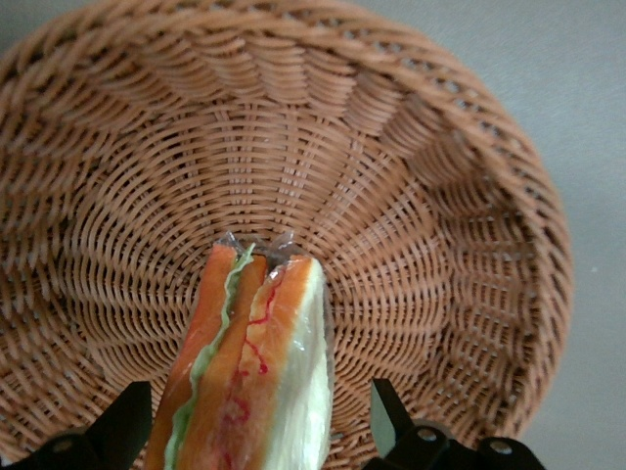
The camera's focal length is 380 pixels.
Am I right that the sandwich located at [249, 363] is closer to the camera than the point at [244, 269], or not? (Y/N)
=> Y
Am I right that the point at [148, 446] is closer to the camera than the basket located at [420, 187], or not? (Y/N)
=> Y
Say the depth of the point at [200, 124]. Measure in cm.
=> 17.1 cm
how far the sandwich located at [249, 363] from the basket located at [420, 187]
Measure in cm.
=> 10.8 cm
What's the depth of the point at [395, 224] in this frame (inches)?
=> 7.3 in
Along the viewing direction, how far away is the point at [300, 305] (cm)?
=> 15.4 cm
